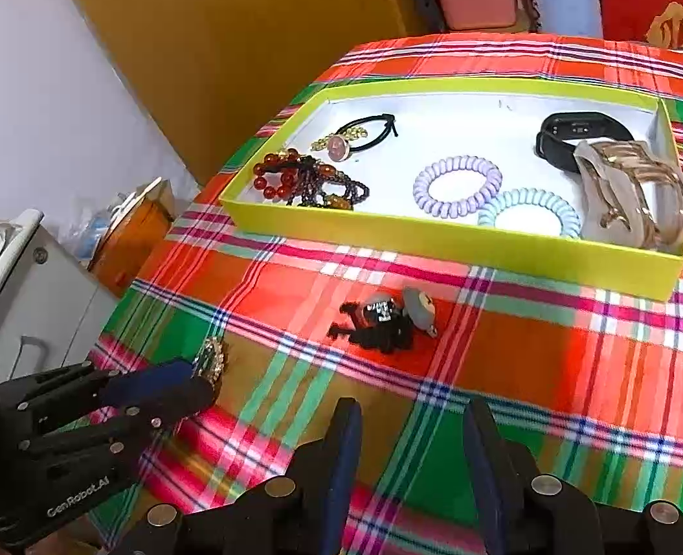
what depth is the surface at (x=428, y=414) at
Measure in centimeters.
15.9 cm

Distance of the surface at (x=573, y=331) relative to the surface at (x=263, y=538)? Measure in centimeters.
15.2 cm

Which object lies further away from the lens, the surface at (x=573, y=331) or the surface at (x=643, y=390)?
The surface at (x=573, y=331)

Looking at this photo, is the surface at (x=236, y=43) or the surface at (x=216, y=239) farther from where the picture was taken?
The surface at (x=236, y=43)

Please tell me the depth of the surface at (x=263, y=538) as seen from the camera. Measure in centimeters.
6.2 cm

The surface at (x=675, y=328) — depth? Measure in centimeters.
13.1 cm

